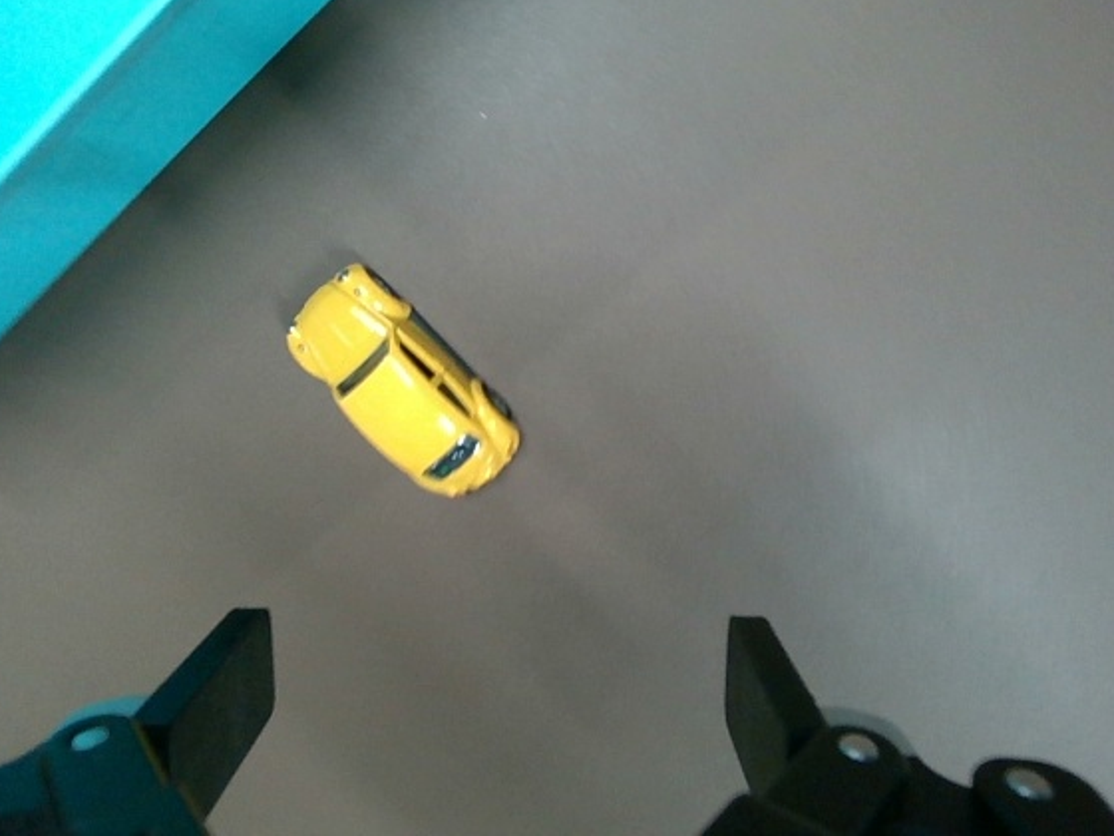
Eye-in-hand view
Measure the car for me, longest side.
103 mm
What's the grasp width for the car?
51 mm
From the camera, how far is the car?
299 mm
